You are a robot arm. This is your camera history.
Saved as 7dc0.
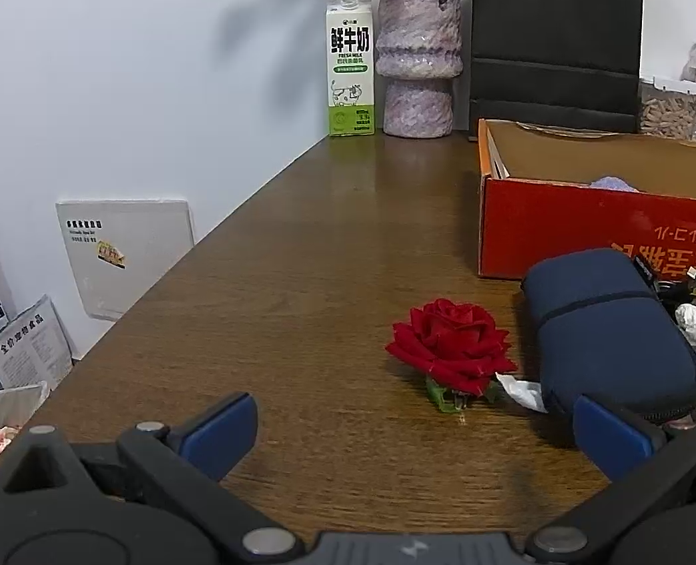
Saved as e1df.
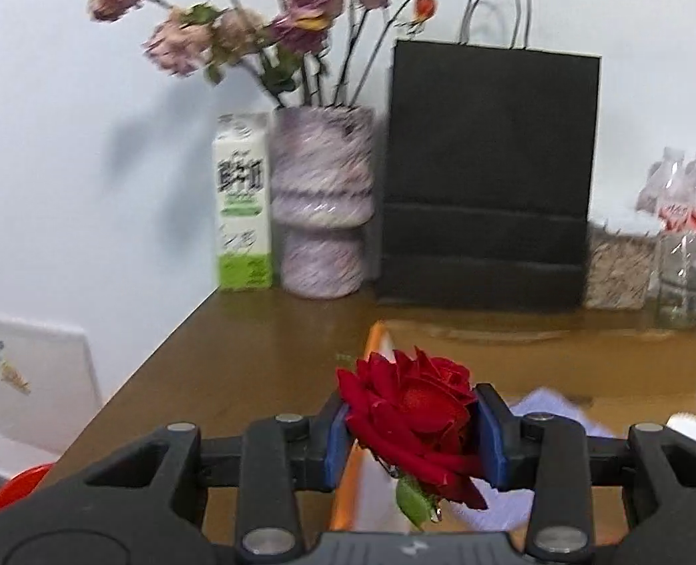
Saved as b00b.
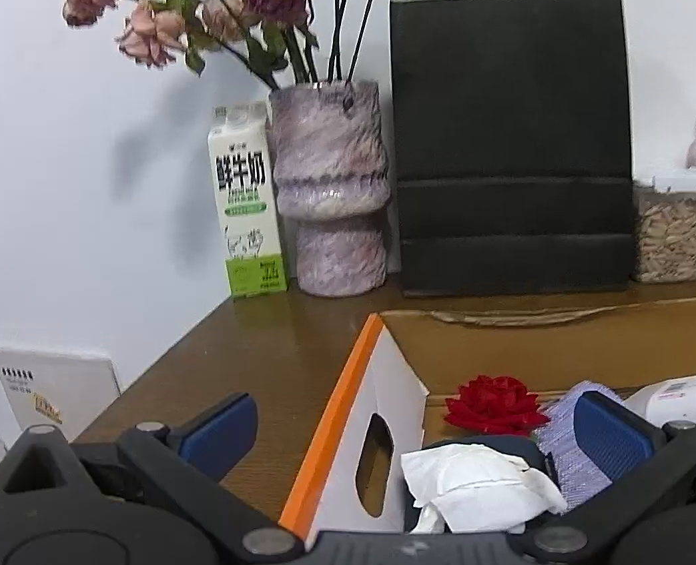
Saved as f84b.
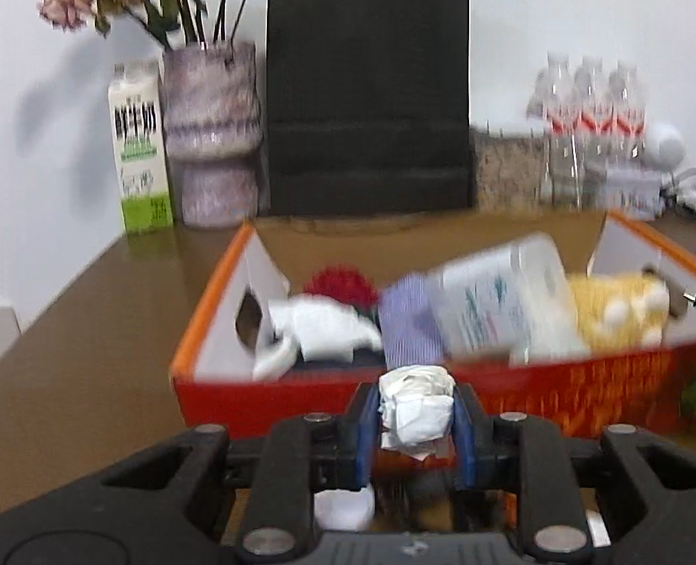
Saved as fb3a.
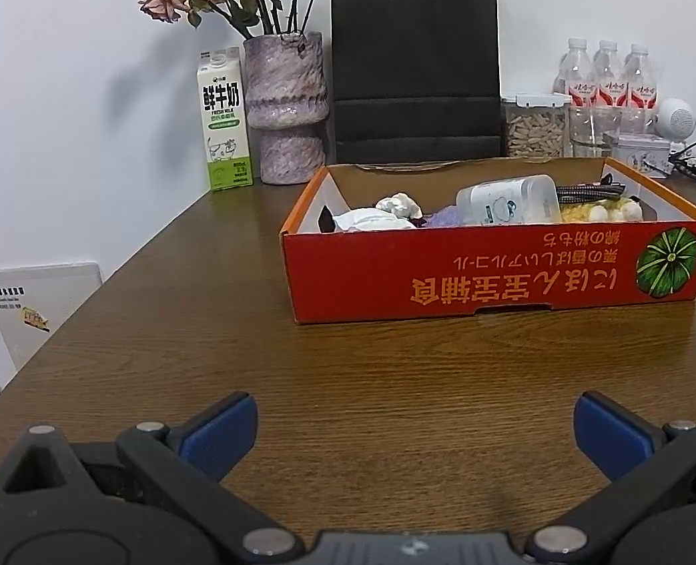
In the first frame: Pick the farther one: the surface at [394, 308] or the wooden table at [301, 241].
the wooden table at [301, 241]

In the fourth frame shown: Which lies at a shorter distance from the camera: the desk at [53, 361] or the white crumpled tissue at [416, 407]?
the white crumpled tissue

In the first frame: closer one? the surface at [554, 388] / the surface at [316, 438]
the surface at [554, 388]

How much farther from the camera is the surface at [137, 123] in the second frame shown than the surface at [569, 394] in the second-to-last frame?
51.9 cm

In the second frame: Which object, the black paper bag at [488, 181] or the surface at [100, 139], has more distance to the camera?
the surface at [100, 139]

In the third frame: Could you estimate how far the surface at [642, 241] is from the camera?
about 48.7 cm

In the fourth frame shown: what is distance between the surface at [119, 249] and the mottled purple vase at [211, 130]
about 19.5 cm

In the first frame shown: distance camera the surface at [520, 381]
about 22.9 cm

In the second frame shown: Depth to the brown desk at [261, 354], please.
about 51.2 cm

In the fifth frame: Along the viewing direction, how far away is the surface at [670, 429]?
about 8.9 cm

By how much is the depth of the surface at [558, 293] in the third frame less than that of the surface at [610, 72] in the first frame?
10.3 cm

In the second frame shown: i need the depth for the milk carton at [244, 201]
about 64.7 cm

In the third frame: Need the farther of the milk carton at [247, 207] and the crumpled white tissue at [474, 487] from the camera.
the milk carton

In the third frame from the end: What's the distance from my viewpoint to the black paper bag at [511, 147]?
about 49.0 cm

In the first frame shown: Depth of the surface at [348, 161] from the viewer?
about 63.8 cm

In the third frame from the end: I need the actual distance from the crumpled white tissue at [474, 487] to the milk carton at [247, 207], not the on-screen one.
about 48.0 cm

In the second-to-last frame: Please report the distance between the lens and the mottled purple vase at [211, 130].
about 59.6 cm

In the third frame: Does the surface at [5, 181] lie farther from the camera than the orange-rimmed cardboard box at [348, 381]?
yes

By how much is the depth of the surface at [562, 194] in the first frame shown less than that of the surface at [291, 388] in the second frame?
16.2 cm

